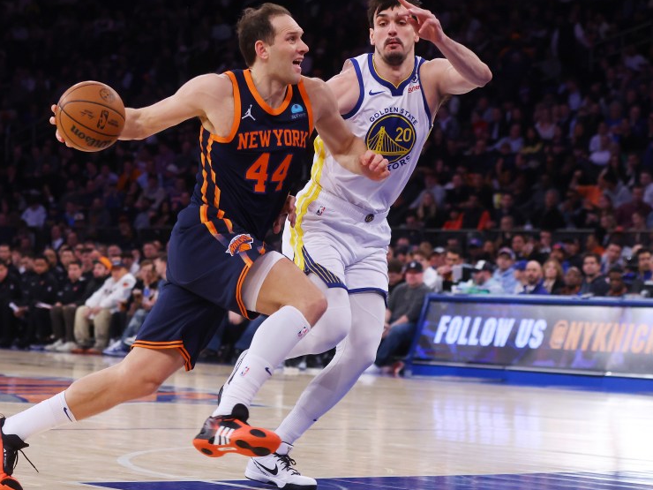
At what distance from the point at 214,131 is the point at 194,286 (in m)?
0.70

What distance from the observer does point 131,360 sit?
5.28m

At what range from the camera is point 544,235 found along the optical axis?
54.6 ft

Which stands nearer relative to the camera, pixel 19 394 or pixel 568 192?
pixel 19 394

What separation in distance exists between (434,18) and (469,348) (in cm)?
1023

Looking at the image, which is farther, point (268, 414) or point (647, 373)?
point (647, 373)

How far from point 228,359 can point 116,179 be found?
8.08 meters

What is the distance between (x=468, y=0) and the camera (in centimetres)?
2407

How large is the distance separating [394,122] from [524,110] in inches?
607

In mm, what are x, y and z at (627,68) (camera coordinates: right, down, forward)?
(5028, -2946, 20824)

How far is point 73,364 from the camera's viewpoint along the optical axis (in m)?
15.8

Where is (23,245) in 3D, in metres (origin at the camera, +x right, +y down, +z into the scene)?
(-5.46, 0.02, 22.16)

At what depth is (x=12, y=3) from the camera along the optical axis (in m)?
30.1

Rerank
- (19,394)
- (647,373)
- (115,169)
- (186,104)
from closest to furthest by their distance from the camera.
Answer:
(186,104) < (19,394) < (647,373) < (115,169)

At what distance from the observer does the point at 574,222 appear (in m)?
17.7

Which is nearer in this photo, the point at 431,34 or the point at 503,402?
the point at 431,34

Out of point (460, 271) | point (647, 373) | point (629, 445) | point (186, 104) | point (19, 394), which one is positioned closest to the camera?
point (186, 104)

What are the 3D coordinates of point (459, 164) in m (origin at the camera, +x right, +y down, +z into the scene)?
(2.19, -1.33, 20.53)

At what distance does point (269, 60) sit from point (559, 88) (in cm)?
1631

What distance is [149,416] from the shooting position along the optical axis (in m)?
9.16

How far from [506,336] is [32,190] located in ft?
42.3

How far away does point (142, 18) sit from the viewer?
28.5m

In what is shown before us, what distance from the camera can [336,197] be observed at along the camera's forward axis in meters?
6.36
